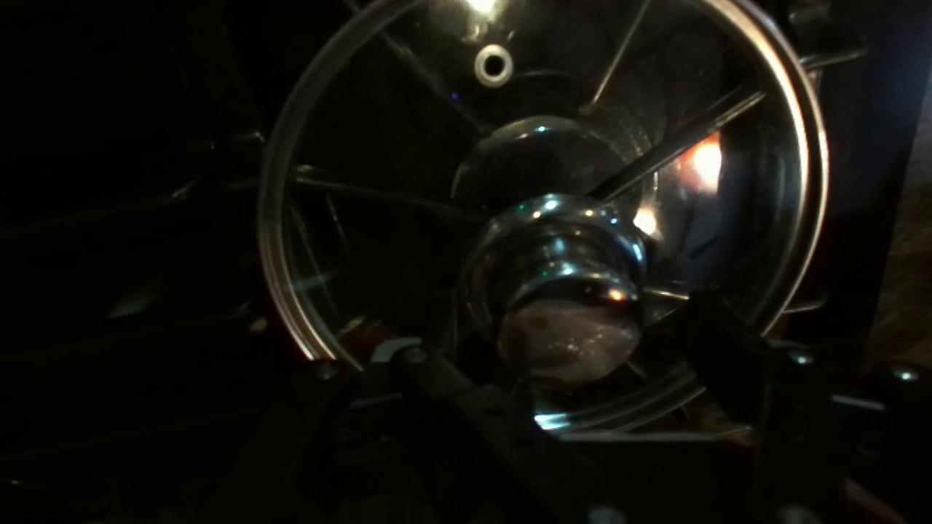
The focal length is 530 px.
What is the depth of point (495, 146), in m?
0.219
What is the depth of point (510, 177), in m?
0.225
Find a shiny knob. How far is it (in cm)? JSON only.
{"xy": [561, 292], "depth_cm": 15.1}
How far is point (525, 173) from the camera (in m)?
0.223
